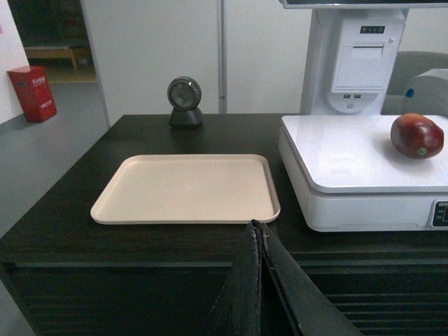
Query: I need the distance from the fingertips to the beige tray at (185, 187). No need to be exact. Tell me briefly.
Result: About 44cm straight-line.
